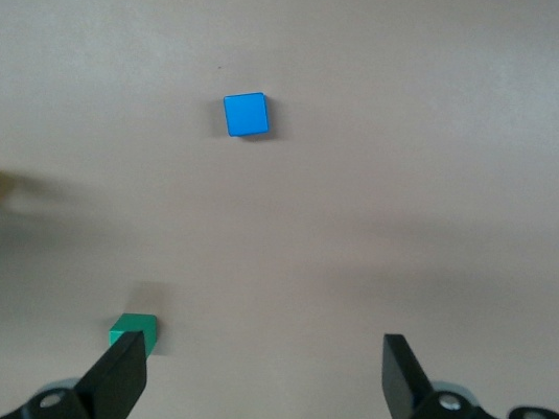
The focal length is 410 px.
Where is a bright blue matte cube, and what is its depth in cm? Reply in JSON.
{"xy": [245, 109], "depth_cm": 49.9}
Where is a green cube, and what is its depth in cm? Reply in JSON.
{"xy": [144, 323], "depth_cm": 57.9}
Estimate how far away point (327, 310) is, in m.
0.610
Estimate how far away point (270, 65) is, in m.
0.537
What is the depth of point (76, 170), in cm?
55.6
